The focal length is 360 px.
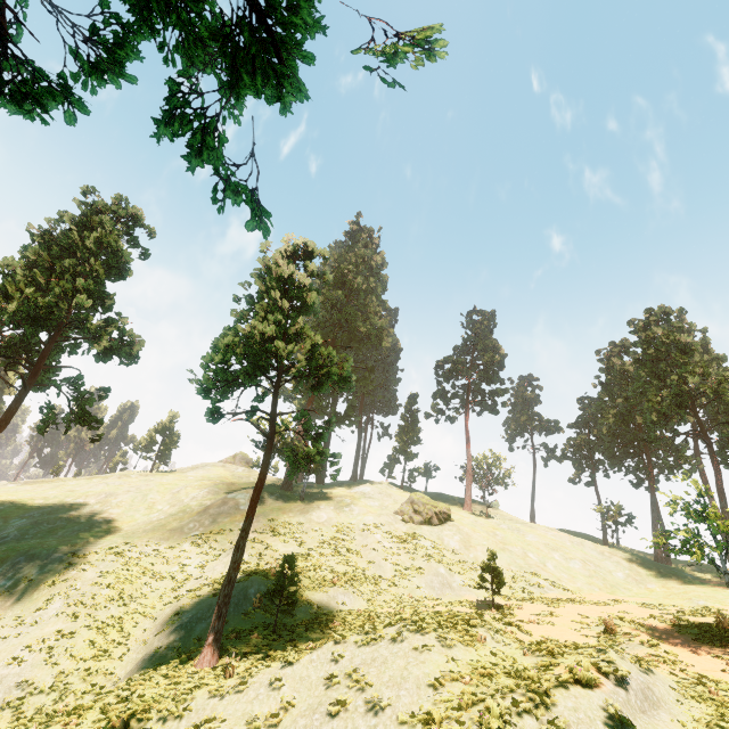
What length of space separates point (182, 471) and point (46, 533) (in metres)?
30.8

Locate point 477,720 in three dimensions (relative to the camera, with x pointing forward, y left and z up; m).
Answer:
(9.41, -2.92, -9.19)

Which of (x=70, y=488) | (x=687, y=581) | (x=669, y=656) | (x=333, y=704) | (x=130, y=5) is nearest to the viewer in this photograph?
(x=130, y=5)

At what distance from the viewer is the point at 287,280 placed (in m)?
21.3

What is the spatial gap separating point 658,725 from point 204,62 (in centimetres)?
1771

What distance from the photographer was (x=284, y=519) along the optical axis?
120ft

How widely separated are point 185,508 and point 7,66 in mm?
42194

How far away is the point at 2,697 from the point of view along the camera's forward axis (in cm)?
1761

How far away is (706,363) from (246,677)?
6612 cm

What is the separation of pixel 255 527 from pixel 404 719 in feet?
89.2

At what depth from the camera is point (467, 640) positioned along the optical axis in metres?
13.7

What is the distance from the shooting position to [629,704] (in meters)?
10.2

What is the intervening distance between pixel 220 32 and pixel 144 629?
29.5 metres

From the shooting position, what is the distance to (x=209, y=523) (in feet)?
118

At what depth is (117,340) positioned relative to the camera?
34.6m

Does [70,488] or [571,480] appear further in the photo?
[571,480]

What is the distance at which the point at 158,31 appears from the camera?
14.9 feet

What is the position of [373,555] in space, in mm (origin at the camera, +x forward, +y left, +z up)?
(30984, -726, -16218)

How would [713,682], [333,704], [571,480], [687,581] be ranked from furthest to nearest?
[571,480], [687,581], [713,682], [333,704]

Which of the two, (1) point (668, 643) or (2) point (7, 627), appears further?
(2) point (7, 627)

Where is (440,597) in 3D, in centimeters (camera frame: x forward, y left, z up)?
(2717, -565, -1736)

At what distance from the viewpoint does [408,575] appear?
28797mm
